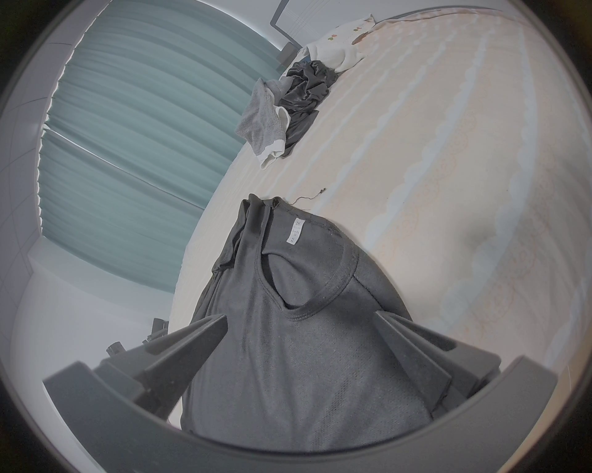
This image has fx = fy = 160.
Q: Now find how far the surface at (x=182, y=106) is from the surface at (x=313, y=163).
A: Approximately 1591 mm.
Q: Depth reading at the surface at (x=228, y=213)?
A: Approximately 487 mm.
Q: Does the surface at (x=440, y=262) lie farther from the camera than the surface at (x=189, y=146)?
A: No.
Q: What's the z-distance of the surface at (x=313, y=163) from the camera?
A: Approximately 227 mm.
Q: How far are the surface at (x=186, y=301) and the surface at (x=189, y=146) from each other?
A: Approximately 1358 mm.
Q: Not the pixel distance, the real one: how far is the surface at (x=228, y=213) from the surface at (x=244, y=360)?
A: Approximately 422 mm.
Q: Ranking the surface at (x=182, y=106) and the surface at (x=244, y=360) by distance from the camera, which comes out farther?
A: The surface at (x=182, y=106).
